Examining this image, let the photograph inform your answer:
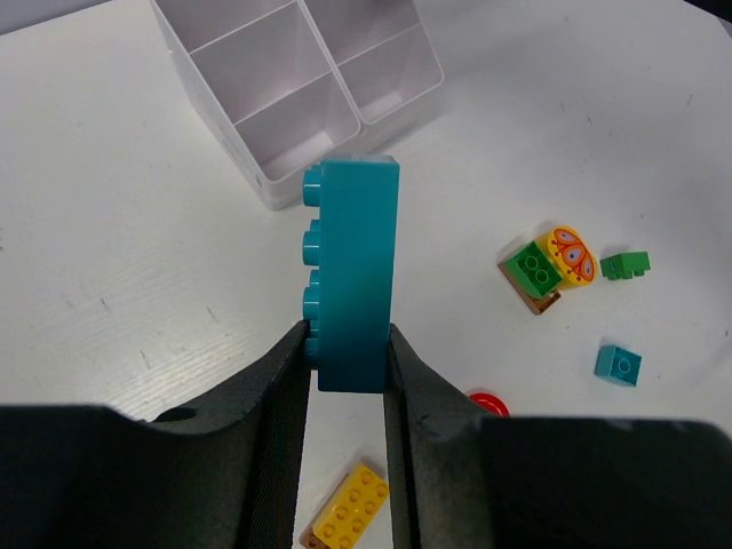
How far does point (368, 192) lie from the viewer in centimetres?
10.9

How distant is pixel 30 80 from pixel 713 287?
72.3 cm

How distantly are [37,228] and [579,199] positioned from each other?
525mm

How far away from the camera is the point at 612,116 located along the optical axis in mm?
514

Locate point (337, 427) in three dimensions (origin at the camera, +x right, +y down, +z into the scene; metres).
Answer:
(-0.023, 0.131, 0.390)

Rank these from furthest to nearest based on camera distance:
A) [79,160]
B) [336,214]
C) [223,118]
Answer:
[79,160] > [223,118] > [336,214]

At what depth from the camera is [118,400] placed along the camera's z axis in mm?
362

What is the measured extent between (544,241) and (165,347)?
36.1cm

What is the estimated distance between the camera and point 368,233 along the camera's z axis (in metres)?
0.112

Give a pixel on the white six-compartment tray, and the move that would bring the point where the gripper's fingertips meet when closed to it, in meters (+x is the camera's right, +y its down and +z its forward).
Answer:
(286, 183), offset (-0.057, -0.094, 0.215)

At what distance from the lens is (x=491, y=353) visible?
1.411ft

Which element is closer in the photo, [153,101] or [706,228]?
[153,101]

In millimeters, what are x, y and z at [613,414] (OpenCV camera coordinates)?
(249, 137, 442)

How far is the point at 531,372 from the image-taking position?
43.4cm

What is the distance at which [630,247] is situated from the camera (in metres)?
0.484

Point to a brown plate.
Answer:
(311, 541)

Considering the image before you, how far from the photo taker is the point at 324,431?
388 mm

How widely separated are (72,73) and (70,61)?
0.51 inches

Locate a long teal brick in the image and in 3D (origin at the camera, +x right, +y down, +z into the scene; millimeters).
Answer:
(357,263), at (-2, -4, 114)

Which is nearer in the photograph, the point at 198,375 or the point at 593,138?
the point at 198,375
